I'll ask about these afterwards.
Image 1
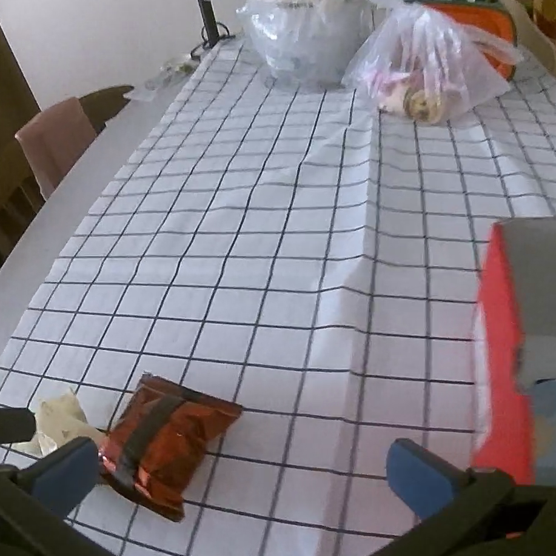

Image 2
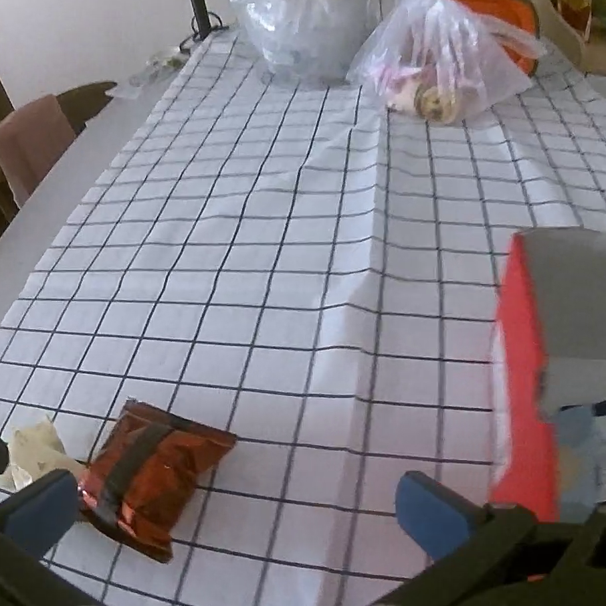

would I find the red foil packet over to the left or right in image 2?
left
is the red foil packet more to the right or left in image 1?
left
